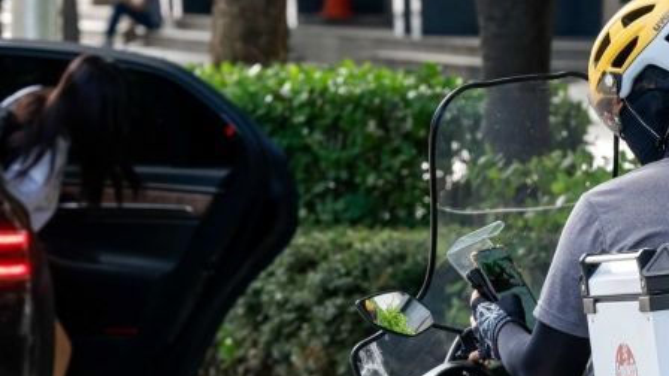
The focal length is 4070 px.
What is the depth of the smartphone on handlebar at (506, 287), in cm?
729.0
